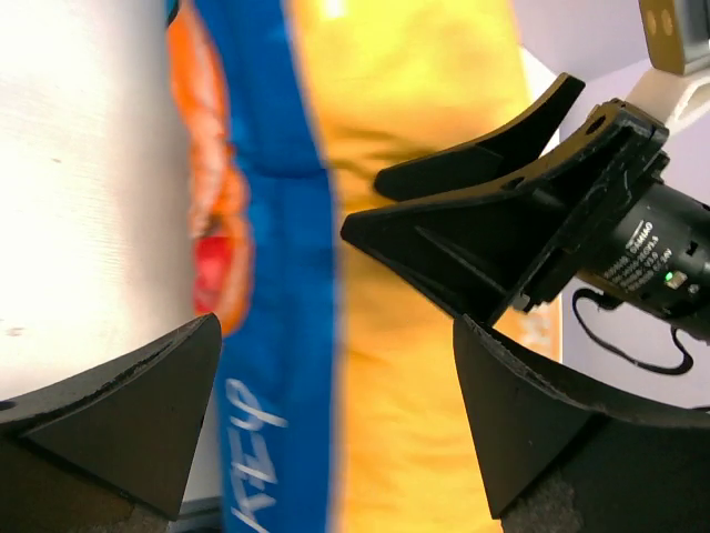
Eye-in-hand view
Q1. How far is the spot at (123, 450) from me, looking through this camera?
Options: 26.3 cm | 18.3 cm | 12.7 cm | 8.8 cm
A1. 8.8 cm

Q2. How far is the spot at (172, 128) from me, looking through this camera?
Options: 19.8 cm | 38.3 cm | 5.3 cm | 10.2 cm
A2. 38.3 cm

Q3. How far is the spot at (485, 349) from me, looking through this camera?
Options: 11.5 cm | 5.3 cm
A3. 11.5 cm

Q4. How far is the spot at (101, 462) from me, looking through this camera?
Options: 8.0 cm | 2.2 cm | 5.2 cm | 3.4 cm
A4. 8.0 cm

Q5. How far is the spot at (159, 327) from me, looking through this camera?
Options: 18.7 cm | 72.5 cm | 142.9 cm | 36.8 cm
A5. 36.8 cm

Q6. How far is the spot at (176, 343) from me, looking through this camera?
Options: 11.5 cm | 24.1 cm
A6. 11.5 cm

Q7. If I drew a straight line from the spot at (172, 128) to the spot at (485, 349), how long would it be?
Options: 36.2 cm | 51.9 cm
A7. 36.2 cm

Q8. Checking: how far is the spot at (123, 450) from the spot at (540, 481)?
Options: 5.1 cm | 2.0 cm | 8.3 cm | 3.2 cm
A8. 8.3 cm

